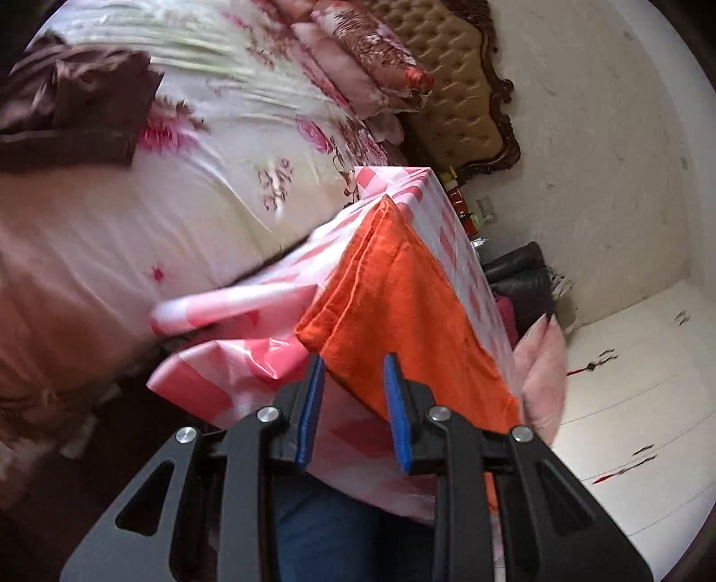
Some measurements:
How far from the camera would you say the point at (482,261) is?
1.620 meters

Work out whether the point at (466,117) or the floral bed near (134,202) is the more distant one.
The point at (466,117)

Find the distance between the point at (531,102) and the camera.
1.088 meters

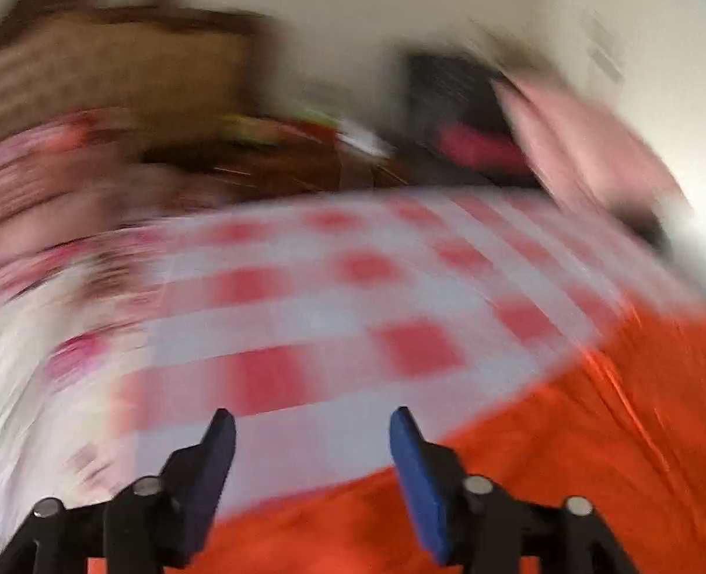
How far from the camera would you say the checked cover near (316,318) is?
0.283 meters

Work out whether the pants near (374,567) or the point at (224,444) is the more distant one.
The pants near (374,567)

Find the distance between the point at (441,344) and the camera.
0.268 meters

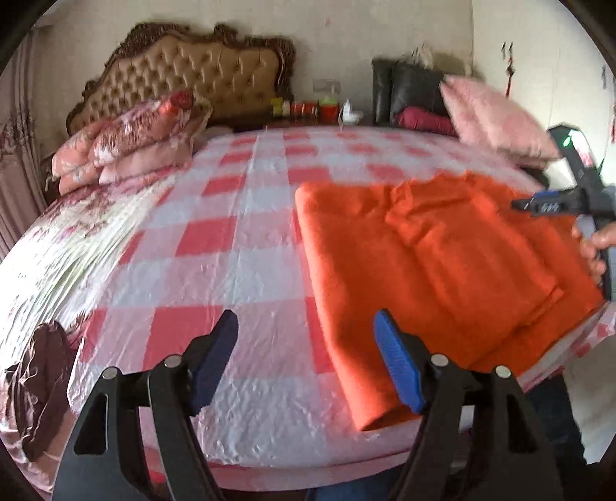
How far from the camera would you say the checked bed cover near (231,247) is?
0.201 meters

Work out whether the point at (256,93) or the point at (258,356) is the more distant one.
The point at (256,93)

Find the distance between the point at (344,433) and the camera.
0.093 meters

